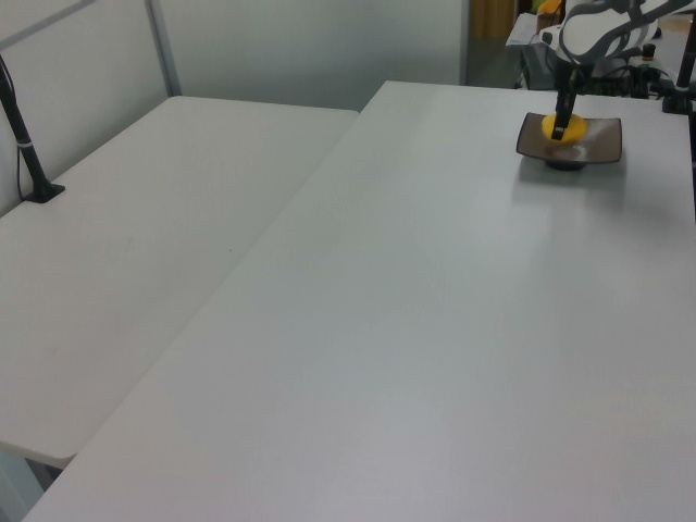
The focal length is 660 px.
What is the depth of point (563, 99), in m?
1.36
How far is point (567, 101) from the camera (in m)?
1.34
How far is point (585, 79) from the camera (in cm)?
133.3
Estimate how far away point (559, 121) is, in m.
1.38
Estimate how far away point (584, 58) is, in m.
1.17
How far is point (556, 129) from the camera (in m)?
1.41
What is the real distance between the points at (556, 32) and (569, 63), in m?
0.07
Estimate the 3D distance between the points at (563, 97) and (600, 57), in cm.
19.7
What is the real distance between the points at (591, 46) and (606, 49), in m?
0.03
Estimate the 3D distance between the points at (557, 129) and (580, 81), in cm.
11.5
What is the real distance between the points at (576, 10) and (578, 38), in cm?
5.0
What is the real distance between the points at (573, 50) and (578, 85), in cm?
18.4
